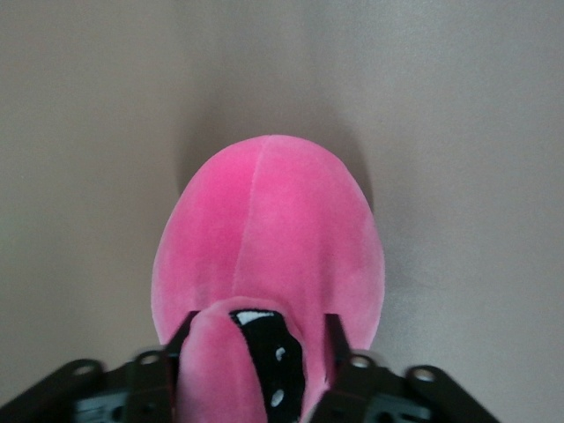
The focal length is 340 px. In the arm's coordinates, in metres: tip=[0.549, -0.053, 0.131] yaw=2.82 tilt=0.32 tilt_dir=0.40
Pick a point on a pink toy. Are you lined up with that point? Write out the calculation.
Pink toy: pixel (270, 247)
Where the gripper would land: (304, 256)
Error right in the picture ≈ 0.006 m, ignoring height (the point only appears left of the landing spot because of the viewpoint)
Error up in the picture ≈ 0.052 m
Picture right, in the arm's axes = (cos(yaw), sin(yaw)) = (cos(2.82), sin(2.82)) = (-0.949, 0.316)
Picture up, in the arm's axes = (-sin(yaw), cos(yaw)) = (-0.316, -0.949)
Move = error right · picture right + error up · picture up = 0.006 · (-0.949, 0.316) + 0.052 · (-0.316, -0.949) = (-0.022, -0.047) m
Target = tip + move = (0.549, -0.053) + (-0.022, -0.047) = (0.527, -0.100) m
Distance to move = √((-0.022)² + (-0.047)²) = 0.052 m
Lined up (within 0.02 m)? 0.052 ≥ 0.02, so no
